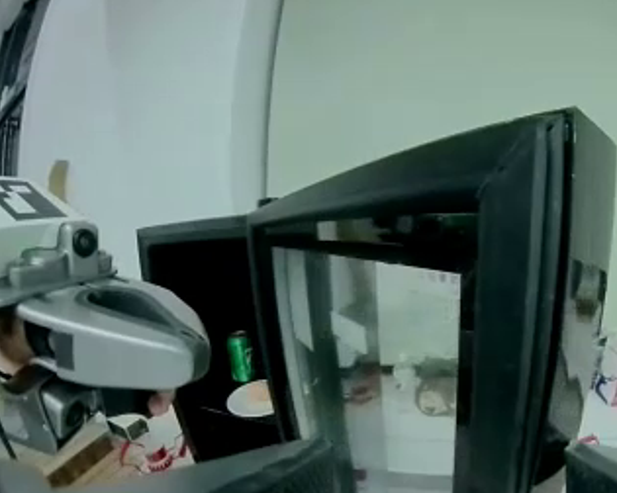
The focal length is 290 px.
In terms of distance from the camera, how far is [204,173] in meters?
1.230

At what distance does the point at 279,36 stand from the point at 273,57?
3.72 inches

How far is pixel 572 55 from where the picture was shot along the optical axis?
70.0 cm

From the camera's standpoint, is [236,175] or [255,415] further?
[236,175]

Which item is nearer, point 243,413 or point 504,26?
point 243,413

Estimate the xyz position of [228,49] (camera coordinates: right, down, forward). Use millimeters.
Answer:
(-346, -725, 1110)

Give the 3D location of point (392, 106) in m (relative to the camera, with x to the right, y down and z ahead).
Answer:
(0.266, -0.510, 1.014)

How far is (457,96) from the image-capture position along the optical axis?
0.912 m

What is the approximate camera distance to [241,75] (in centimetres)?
111.2

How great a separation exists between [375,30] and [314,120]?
16.15 inches

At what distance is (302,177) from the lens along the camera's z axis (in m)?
1.189

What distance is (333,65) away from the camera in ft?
3.612

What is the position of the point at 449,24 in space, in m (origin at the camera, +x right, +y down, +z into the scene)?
(0.423, -0.840, 0.897)

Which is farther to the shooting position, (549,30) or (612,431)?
(549,30)

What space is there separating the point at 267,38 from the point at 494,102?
0.929m

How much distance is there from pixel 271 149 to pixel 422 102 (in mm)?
599

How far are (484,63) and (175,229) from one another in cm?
106.2

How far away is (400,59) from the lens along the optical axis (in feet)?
3.239

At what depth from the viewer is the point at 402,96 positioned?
99.6cm

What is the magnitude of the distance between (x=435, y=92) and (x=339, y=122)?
36.2 centimetres

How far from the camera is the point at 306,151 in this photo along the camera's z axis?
1.174 metres
